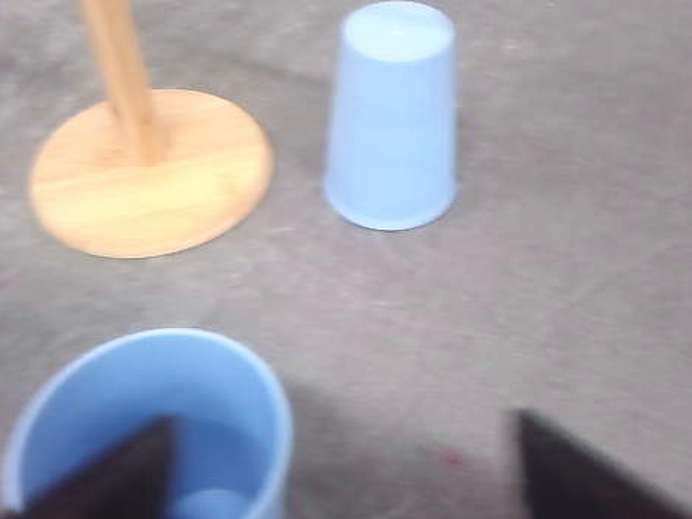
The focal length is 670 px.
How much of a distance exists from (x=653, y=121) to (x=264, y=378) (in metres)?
0.373

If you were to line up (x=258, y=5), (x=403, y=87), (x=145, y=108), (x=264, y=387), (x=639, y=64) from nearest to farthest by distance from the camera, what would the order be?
(x=264, y=387) → (x=403, y=87) → (x=145, y=108) → (x=639, y=64) → (x=258, y=5)

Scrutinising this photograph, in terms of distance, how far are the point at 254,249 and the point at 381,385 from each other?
11.6 centimetres

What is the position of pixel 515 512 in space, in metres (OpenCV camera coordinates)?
(0.074, 0.111, 0.294)

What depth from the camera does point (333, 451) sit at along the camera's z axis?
0.314 meters

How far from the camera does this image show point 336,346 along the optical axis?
0.351 m

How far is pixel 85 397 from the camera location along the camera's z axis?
0.743 ft

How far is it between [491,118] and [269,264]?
0.197 meters

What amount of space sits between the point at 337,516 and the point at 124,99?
0.255 m

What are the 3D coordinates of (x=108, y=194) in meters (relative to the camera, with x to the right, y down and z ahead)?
(-0.144, -0.039, 0.409)

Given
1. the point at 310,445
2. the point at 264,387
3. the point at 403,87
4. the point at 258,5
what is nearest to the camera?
the point at 264,387

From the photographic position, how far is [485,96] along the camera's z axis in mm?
491

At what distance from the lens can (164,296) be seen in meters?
0.374

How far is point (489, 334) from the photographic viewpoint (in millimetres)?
356

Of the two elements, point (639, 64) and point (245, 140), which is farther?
point (639, 64)

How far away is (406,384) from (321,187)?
151 millimetres

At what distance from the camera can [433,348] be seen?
0.350 metres

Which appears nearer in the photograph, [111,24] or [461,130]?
[111,24]

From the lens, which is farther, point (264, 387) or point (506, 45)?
point (506, 45)

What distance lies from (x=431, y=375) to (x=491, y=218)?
11.9 centimetres

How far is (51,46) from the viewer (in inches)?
21.14

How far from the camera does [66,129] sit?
44.9 centimetres

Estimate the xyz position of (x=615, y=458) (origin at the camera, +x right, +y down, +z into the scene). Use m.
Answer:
(0.124, 0.092, 0.310)
